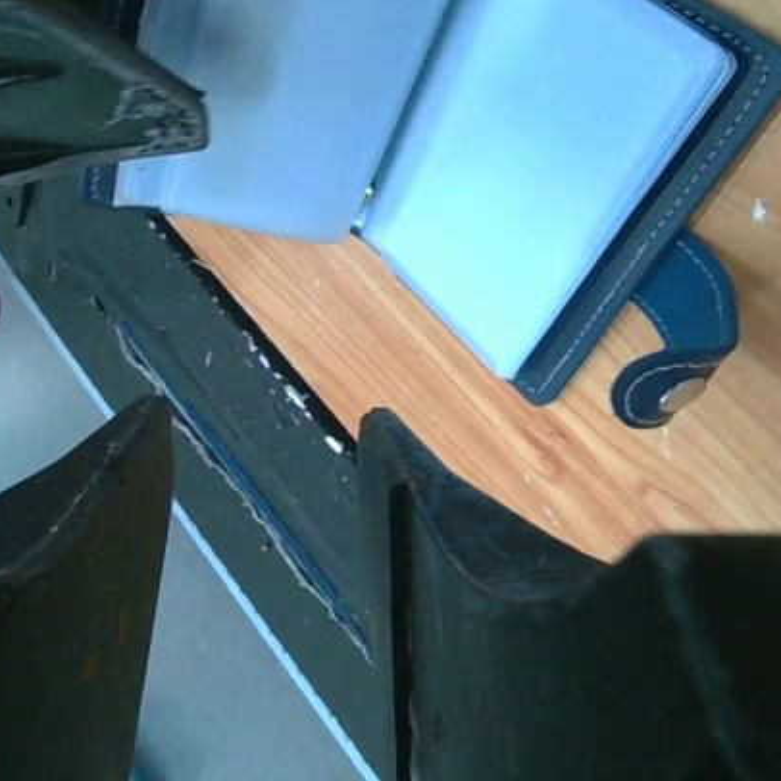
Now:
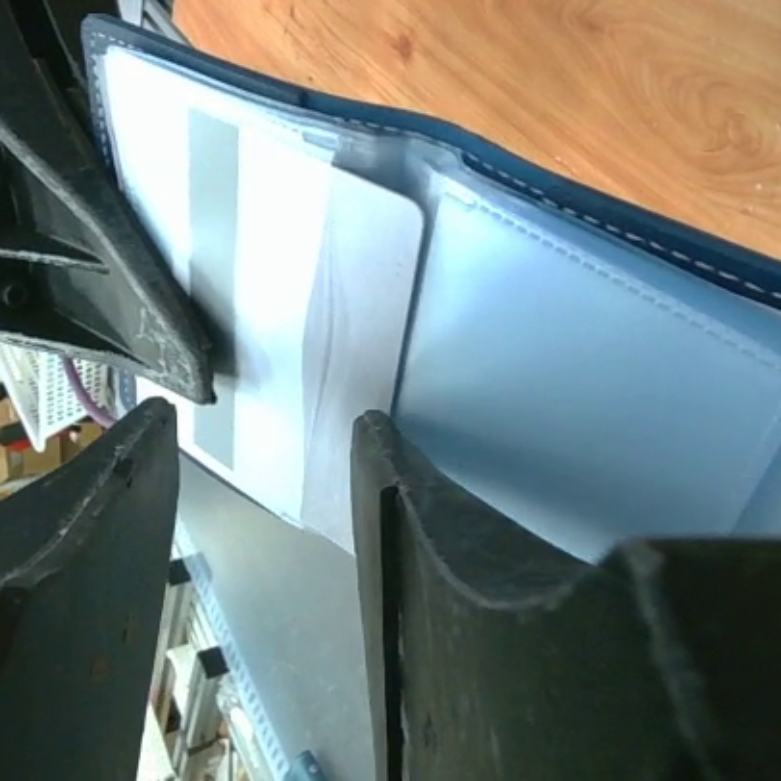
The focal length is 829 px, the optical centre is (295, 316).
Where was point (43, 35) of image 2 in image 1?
out of view
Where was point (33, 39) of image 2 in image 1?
out of view
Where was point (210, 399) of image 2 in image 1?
moved
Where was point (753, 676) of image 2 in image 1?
on the gripper
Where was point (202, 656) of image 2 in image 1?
out of view
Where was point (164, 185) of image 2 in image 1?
out of view
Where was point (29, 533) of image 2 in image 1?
on the gripper
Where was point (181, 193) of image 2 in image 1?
out of view
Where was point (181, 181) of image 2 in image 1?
out of view
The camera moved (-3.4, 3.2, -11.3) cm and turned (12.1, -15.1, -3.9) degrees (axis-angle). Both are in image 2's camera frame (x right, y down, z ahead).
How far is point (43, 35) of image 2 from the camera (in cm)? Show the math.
Same point in image 1: out of view, so can't triangulate
Depth: about 18.9 cm
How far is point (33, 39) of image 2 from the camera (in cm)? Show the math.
Same point in image 1: out of view, so can't triangulate
Depth: about 19.0 cm
